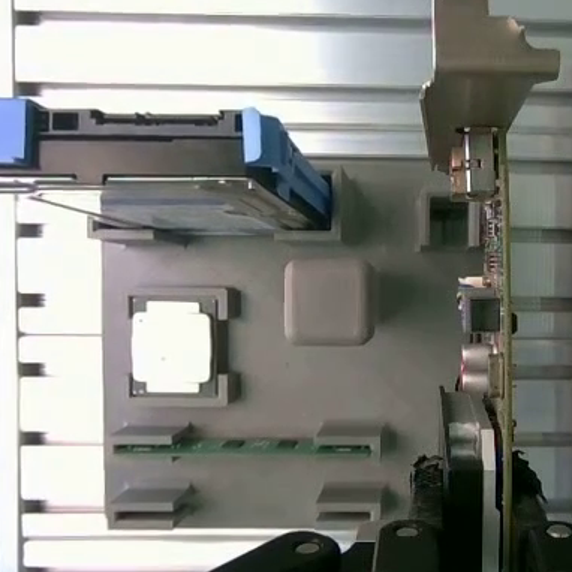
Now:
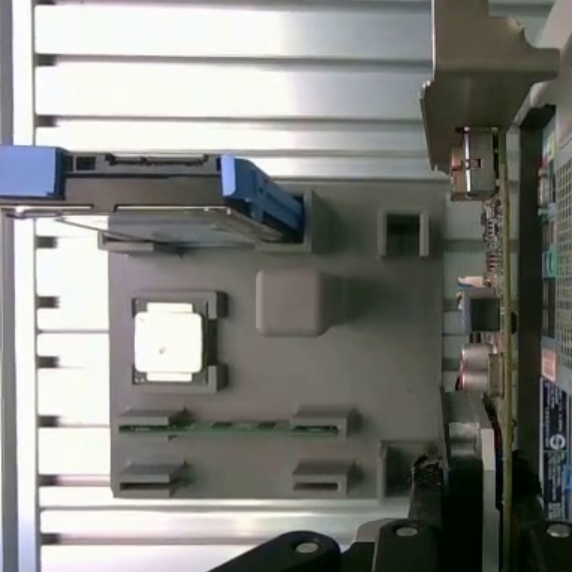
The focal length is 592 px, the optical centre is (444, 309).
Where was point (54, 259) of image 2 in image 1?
[38, 250]
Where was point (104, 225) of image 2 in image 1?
[93, 206]
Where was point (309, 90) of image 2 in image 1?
[332, 54]
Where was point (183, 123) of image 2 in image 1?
[188, 92]
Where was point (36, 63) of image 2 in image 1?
[16, 22]
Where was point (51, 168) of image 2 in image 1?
[20, 126]
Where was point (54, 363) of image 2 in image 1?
[39, 370]
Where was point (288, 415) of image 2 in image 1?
[311, 432]
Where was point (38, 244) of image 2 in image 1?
[19, 233]
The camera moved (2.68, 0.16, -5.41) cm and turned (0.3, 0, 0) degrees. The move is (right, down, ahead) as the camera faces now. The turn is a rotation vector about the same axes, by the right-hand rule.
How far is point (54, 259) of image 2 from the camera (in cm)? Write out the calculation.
Match in image 1: (38, 250)
Lens distortion: too large to triangulate
Estimated depth ≈ 39.0 cm
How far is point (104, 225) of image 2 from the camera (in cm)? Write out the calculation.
Match in image 1: (93, 206)
Lens distortion: small
Without the rotation = (93, 206) rotated by (-0.3, 0, 0) degrees = (93, 209)
Parallax in y = 209 − 225 = -16 px
Pixels from centre = 209 − 309 = -100 px
Depth = (focal length × move down − pixels from centre × move ahead) ÷ parallax = (592 × 0.16 − (-100) × (-5.41)) ÷ (-16) = (94.72 − 541) ÷ (-16) = -446.28 ÷ (-16) = 27.9 cm
